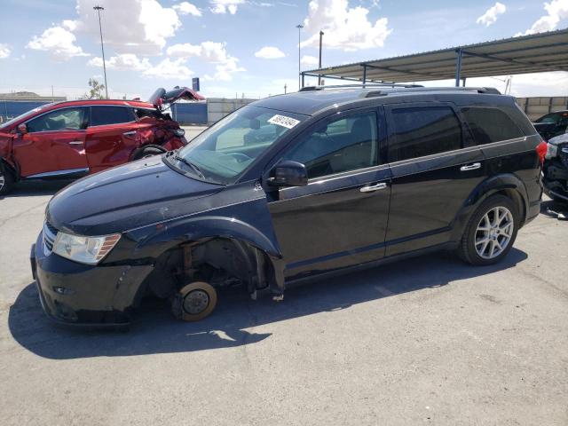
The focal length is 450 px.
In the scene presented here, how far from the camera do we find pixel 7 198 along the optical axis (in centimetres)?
789

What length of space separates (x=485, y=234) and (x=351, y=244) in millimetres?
1667

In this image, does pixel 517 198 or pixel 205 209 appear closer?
pixel 205 209

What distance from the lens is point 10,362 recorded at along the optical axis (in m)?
2.90

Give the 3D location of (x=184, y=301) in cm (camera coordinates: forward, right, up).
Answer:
(333, -74, -66)

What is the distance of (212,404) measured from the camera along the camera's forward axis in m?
2.54

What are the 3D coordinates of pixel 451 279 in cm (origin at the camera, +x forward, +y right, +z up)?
(432, 161, -64)

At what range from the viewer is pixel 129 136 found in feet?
27.2

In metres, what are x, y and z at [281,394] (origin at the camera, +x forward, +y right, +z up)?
(2.63, -0.01, -1.06)

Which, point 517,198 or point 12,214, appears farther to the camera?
point 12,214

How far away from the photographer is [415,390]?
2.67 m

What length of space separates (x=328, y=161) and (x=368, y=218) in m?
0.60

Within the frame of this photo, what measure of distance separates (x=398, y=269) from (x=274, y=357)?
201cm

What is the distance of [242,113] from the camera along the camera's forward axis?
438cm

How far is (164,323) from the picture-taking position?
3412 mm

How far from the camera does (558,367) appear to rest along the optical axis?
290 centimetres

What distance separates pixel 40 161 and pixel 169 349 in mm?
6340

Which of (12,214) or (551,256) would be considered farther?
(12,214)

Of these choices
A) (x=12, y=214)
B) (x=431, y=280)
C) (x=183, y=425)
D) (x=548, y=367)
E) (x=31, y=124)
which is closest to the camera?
(x=183, y=425)

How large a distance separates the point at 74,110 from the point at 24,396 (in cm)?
670

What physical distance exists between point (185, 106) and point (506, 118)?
36920mm

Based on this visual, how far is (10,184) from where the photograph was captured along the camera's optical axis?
801 cm

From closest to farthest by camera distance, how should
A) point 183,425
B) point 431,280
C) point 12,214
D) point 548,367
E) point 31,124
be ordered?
point 183,425, point 548,367, point 431,280, point 12,214, point 31,124
